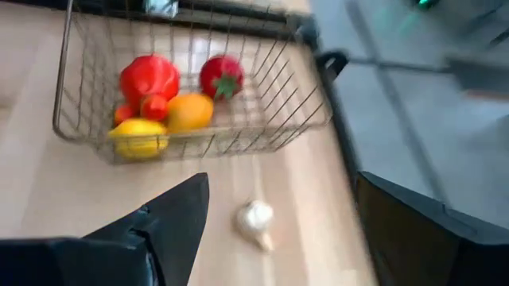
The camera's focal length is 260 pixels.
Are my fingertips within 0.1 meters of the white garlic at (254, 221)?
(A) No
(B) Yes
A
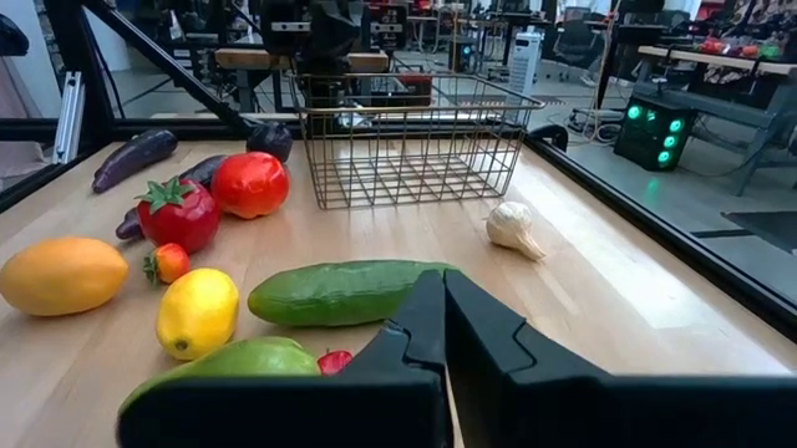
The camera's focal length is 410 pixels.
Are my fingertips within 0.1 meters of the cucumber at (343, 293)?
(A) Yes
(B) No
B
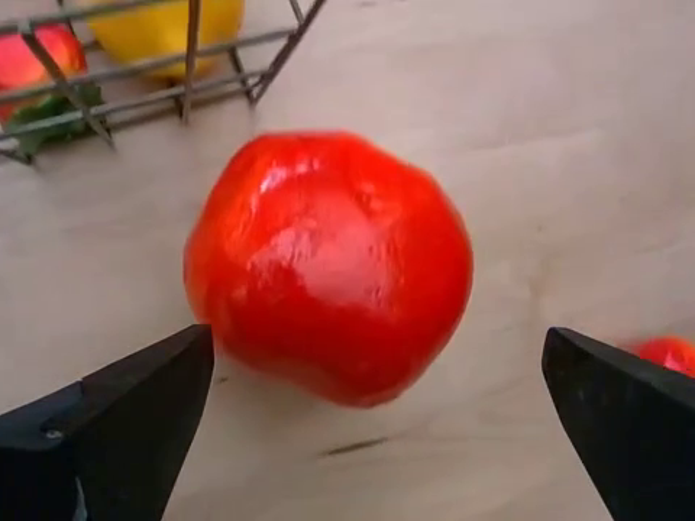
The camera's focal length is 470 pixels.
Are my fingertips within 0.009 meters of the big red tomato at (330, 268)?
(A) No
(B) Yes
A
